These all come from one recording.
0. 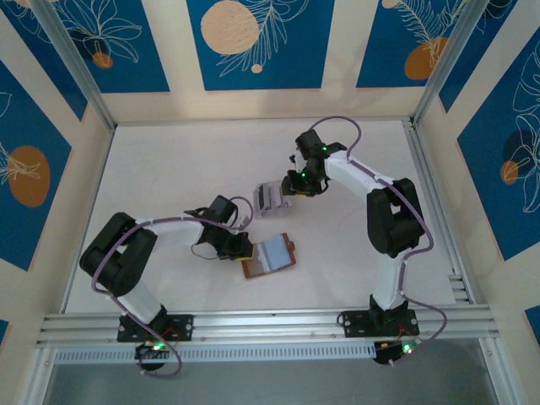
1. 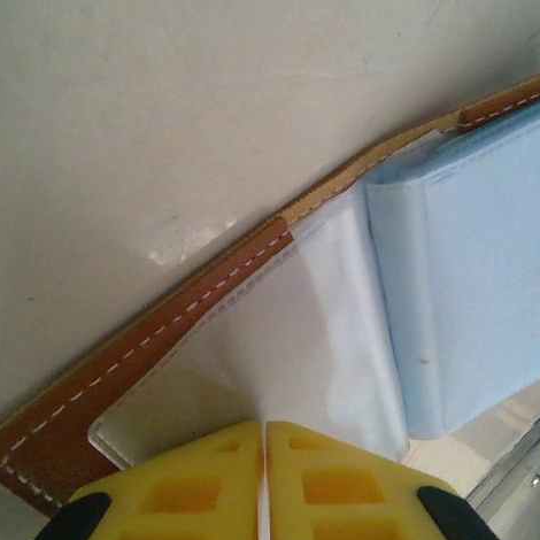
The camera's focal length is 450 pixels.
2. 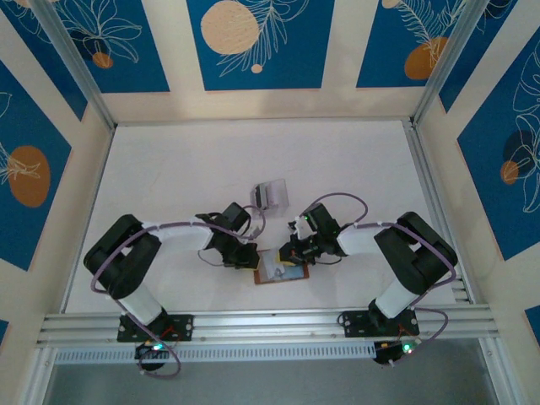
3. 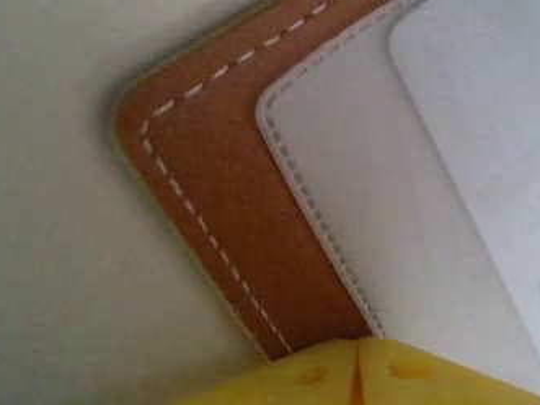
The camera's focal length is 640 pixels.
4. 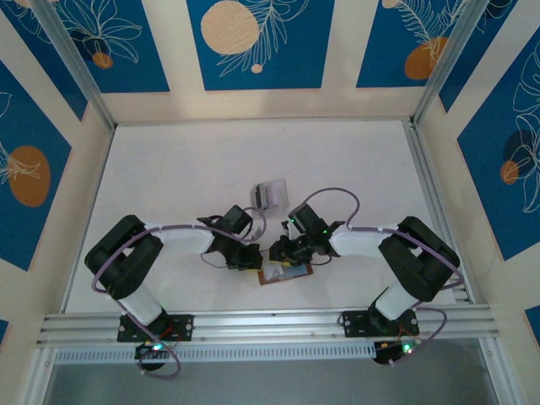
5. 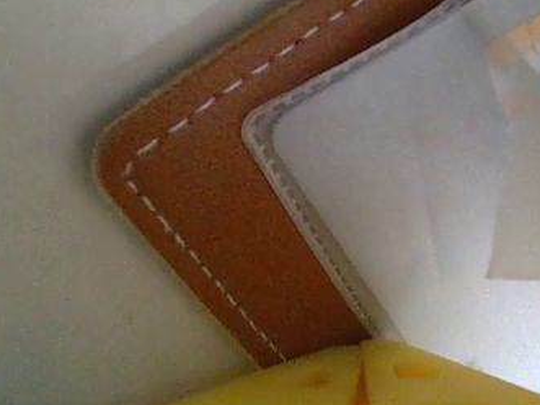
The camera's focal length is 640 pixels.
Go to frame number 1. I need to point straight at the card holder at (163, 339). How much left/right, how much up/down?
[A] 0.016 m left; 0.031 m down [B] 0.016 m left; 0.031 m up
[B]

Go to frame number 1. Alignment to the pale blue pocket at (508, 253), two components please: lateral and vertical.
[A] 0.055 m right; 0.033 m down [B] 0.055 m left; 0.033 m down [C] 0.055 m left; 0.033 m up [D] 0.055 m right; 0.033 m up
[D]

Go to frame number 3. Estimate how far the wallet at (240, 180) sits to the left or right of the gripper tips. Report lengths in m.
0.013 m left

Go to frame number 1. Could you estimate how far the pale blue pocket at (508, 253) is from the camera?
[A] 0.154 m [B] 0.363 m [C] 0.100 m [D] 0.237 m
[C]

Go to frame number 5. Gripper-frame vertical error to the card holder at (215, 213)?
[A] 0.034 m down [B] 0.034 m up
[B]

